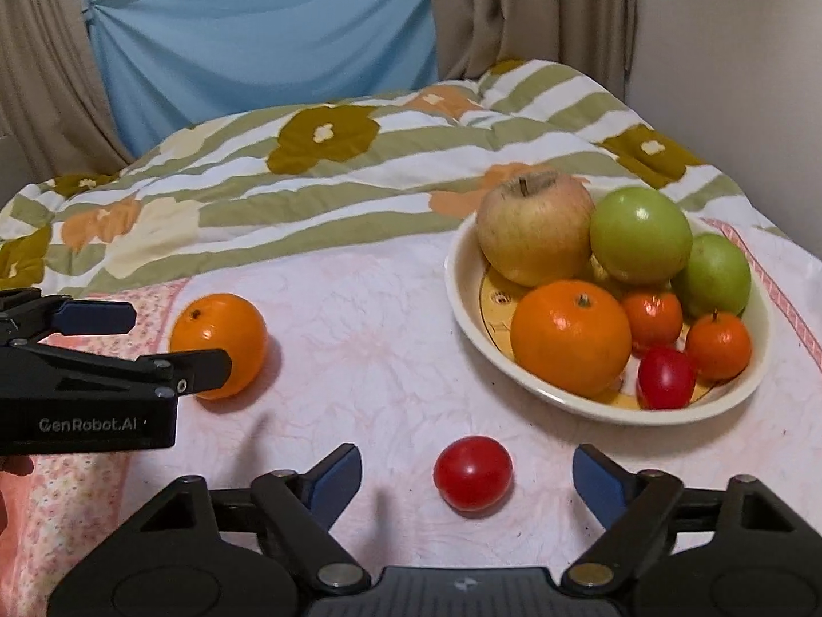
Which is further off, the green apple at 640,234 or the fruit bowl?
The fruit bowl.
Looking at the picture, what's the actual width of the small red tomato at 472,477 in centimeters?
3.2 cm.
What distance is the small red tomato at 472,477 from the camera at in centimeters?
16.5 cm.
What's the distance between the small red tomato at 472,477 and the green apple at 640,234 in centimeters?
13.9 cm.
